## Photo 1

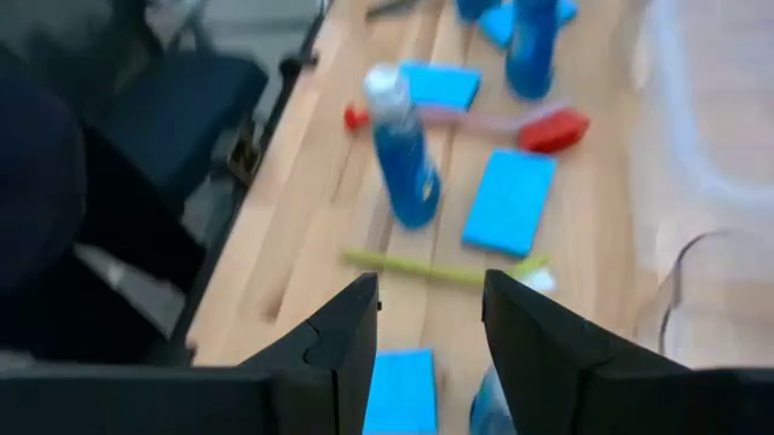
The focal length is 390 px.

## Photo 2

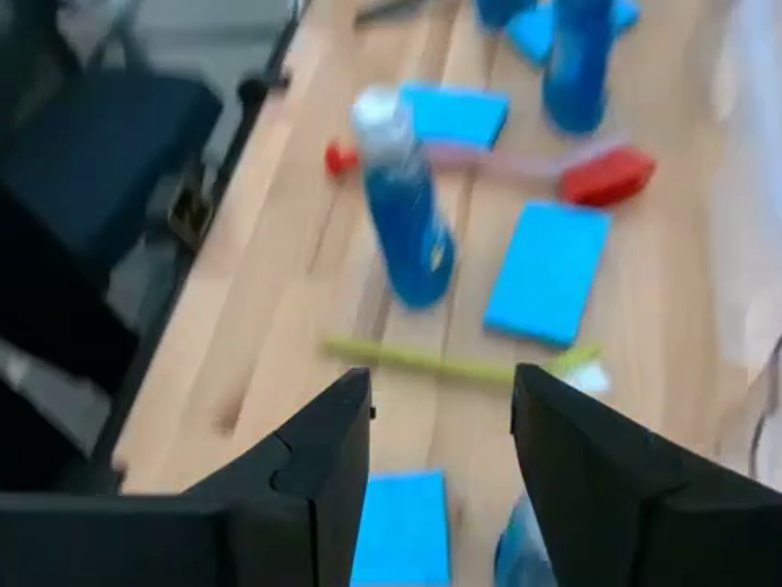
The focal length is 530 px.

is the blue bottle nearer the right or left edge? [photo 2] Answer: right
